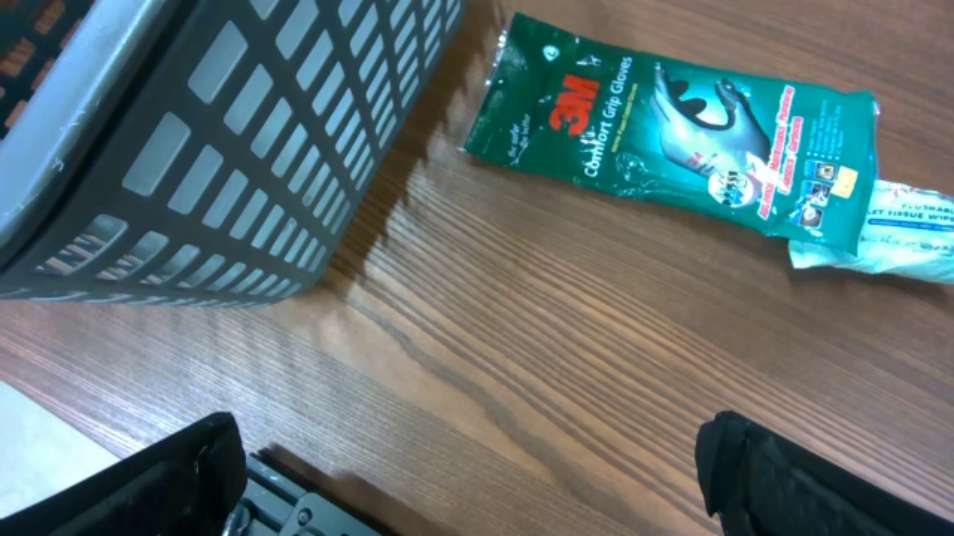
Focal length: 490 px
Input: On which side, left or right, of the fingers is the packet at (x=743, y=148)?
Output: Right.
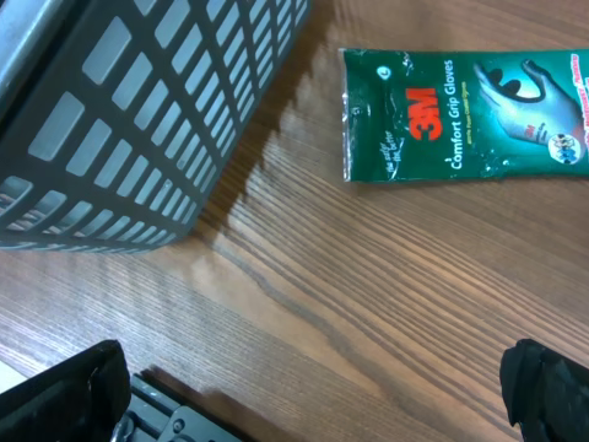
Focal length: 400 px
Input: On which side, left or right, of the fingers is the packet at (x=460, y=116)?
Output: Right.
